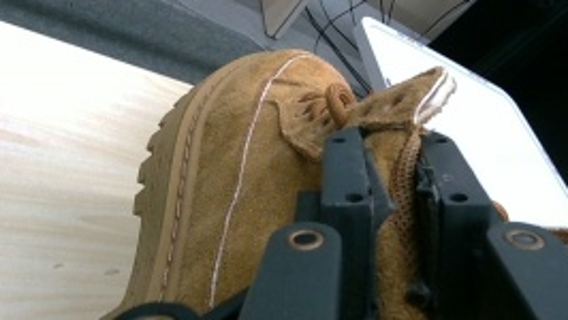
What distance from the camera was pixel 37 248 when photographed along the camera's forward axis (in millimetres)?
319

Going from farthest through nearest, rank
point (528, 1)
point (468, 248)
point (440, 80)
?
point (528, 1)
point (440, 80)
point (468, 248)

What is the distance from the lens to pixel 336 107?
0.159 m

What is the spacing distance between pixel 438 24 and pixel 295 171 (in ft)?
5.911

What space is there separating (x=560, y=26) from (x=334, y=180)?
1.375 metres

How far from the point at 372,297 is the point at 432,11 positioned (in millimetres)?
1846

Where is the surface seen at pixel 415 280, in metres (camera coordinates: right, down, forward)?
(0.025, 0.023, 0.089)

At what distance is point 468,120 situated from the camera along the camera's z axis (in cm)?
39.8

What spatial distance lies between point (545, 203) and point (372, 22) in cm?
22.3

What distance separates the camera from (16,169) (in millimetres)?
340

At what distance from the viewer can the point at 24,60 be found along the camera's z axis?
15.47 inches

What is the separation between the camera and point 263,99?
6.95 inches

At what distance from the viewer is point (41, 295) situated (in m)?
0.305

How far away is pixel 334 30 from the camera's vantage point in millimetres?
2118

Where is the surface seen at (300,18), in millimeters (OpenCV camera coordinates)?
(73, -630, 2030)

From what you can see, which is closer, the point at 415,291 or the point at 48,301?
the point at 415,291

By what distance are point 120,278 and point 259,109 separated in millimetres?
214

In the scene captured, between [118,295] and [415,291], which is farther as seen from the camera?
[118,295]

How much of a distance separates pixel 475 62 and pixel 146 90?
1239 millimetres

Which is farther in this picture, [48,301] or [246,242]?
[48,301]

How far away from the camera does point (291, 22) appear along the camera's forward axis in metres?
1.793

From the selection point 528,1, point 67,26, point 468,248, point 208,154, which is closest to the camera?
point 468,248

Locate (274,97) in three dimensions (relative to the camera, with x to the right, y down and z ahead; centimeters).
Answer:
(-0.3, -2.4, 17.7)
